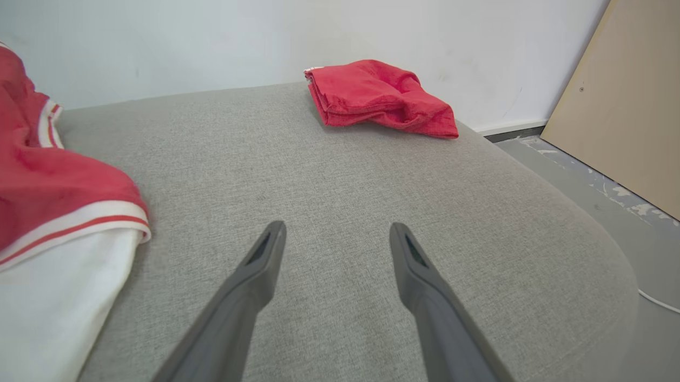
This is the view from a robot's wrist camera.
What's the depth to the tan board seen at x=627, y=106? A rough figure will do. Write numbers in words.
Seventy-five centimetres
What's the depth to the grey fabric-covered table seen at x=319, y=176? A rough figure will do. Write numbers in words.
Twenty-three centimetres
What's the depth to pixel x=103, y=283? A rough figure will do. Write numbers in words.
Fourteen centimetres
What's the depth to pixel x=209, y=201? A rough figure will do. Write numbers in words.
Twenty centimetres
